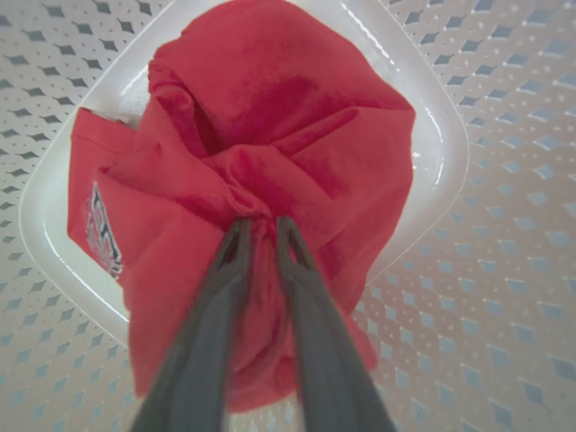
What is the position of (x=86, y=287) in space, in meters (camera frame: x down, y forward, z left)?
(0.047, 0.186, 0.133)

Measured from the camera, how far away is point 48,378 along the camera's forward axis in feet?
0.48

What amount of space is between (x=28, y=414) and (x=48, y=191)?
0.12 metres

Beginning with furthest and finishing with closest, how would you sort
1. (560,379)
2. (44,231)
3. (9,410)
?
(44,231), (9,410), (560,379)

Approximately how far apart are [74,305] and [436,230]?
22.6 cm

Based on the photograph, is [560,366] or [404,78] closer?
[560,366]

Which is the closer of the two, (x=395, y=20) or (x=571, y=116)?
(x=571, y=116)

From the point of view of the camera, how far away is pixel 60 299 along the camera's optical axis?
17.2 centimetres

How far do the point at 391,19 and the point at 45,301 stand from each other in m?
0.25

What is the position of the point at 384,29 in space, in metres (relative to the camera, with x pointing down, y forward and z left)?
(-0.096, 0.152, -0.049)

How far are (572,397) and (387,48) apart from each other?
0.536 feet

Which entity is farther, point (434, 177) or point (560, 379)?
point (434, 177)

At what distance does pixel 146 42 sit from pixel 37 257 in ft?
0.46

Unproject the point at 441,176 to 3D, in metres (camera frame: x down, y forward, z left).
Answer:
(-0.023, 0.177, -0.089)

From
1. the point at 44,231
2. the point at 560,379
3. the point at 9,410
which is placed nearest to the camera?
the point at 560,379

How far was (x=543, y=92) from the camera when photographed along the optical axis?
122 millimetres

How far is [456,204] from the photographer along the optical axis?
17.7cm

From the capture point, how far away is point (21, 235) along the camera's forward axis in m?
0.16

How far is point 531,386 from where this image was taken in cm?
10.7

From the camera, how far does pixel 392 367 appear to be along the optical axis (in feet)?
0.50

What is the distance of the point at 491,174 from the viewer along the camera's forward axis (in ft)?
0.53

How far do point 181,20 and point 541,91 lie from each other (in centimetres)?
16.4

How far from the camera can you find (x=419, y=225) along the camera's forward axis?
0.18 m
